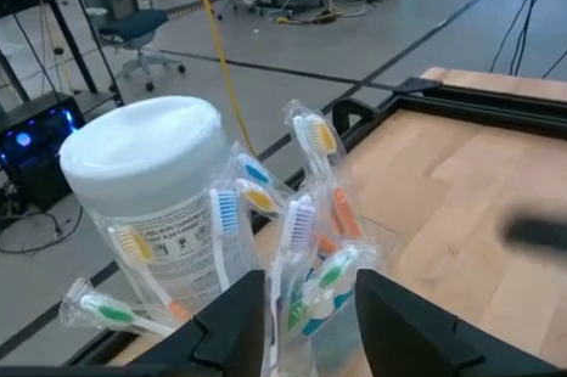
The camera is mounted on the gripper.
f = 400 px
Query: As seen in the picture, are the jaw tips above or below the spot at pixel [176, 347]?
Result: above
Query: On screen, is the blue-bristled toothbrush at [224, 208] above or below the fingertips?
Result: above
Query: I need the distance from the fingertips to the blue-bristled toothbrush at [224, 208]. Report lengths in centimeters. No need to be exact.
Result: ~13 cm
